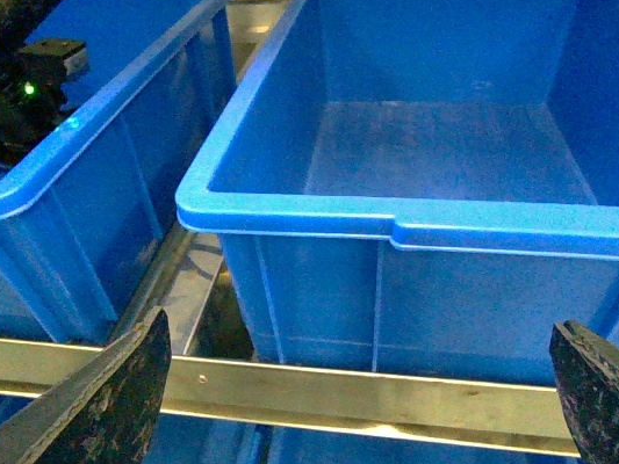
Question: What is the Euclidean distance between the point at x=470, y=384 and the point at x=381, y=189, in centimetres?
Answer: 27.9 cm.

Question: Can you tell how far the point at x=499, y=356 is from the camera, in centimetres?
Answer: 30.0 cm.

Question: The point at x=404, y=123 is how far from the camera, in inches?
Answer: 25.3 in.

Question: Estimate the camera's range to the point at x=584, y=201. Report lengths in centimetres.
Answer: 49.2 cm.

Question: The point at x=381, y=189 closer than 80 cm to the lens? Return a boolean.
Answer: True

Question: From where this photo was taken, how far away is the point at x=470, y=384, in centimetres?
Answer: 30.6 cm.

